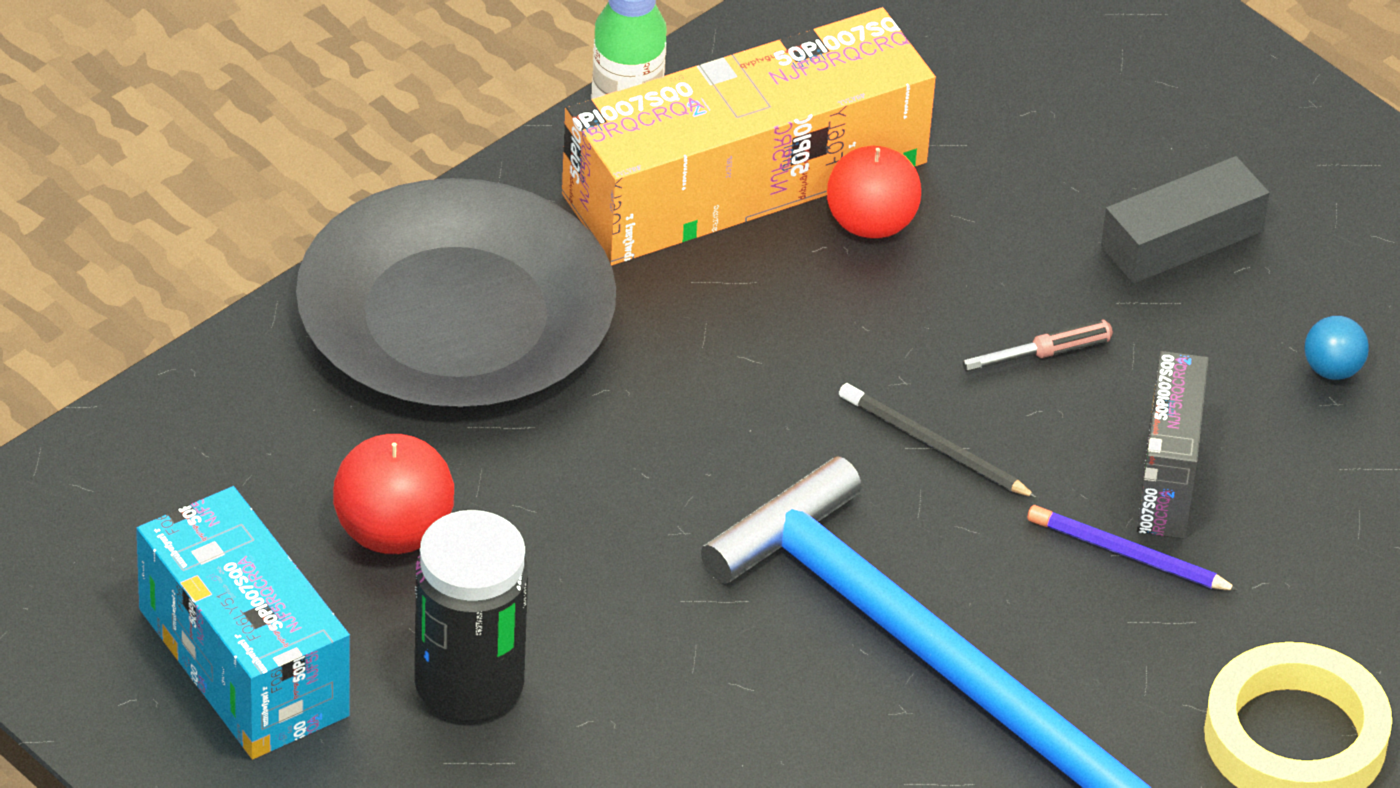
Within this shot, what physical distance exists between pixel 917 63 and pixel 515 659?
0.545 meters

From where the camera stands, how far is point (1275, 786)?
3.414 m

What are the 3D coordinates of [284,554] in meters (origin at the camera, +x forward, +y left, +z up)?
(3.426, 0.244, -0.094)

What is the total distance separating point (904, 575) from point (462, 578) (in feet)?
1.040

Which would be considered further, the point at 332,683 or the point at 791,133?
the point at 791,133

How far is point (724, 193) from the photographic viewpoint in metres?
3.710

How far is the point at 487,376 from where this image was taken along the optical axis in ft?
11.900

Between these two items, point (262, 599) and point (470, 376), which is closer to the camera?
point (262, 599)

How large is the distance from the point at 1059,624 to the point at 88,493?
594mm

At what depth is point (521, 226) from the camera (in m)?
3.709

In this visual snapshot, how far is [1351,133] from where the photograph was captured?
12.538 feet

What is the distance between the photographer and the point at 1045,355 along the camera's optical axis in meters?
3.661

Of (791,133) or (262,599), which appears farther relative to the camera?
(791,133)

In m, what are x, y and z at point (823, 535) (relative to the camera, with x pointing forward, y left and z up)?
(3.522, -0.074, -0.085)

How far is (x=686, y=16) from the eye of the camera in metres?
5.075

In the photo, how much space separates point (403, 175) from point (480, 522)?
1564mm

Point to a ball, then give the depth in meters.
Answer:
(1336, 347), 3.638 meters

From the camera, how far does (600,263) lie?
3677 millimetres
